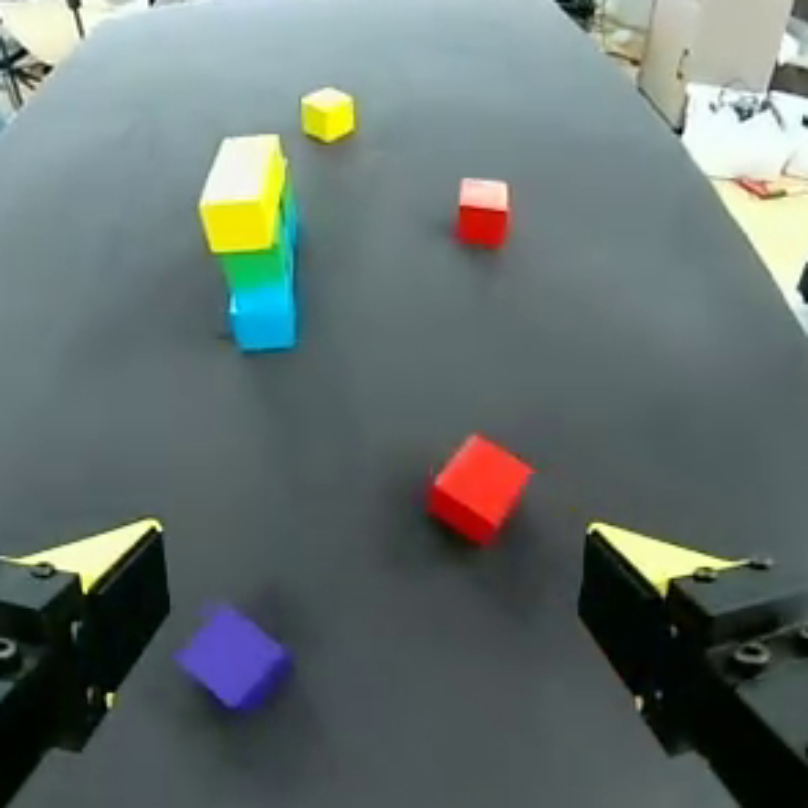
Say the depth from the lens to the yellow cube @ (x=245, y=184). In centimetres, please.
I'd estimate 26.6 cm.
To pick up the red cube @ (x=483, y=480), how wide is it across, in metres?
Just about 0.032 m.
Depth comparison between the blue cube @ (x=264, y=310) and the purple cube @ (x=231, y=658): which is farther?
Probably the blue cube.
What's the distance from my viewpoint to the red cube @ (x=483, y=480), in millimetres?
The depth is 229 mm.
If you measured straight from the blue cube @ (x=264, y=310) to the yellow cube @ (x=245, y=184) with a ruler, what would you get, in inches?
About 2.6 in apart.
